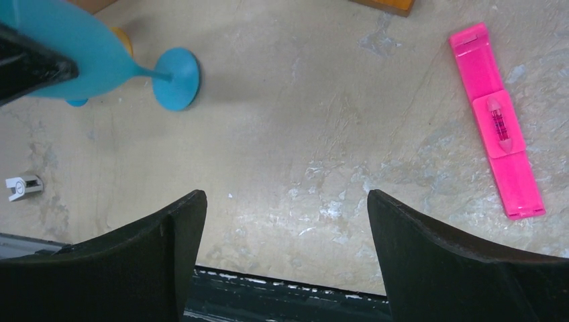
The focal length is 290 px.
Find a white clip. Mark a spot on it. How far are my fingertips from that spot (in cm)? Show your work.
Where the fingertips would meet: at (286, 195), depth ≈ 15.0 cm
White clip: at (26, 184), depth ≈ 47.6 cm
Forward = object depth − fingertip depth = 47.6 − 15.0 = 32.6 cm
Right of the fingertips ≈ -43.4 cm
Down from the fingertips ≈ 1.6 cm
Straight-line distance = √(forward² + right² + down²) = √(32.6² + (-43.4)² + 1.6²) = 54.3 cm
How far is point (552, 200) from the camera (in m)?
0.229
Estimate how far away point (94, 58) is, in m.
0.228
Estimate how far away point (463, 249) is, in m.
0.074
